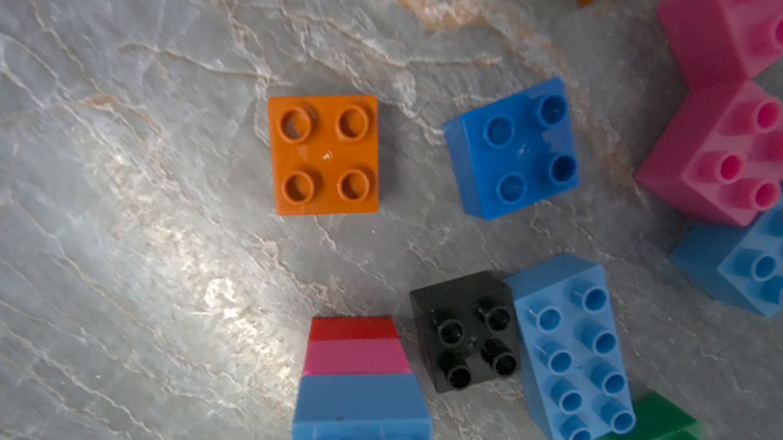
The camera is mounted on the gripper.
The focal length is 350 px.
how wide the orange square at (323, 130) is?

3.1 cm

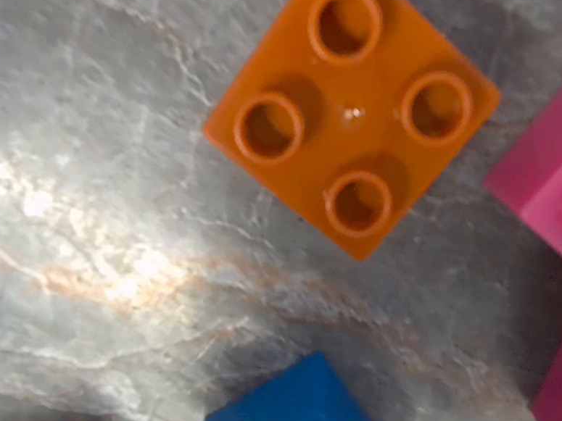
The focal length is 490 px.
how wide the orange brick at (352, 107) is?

3.1 cm

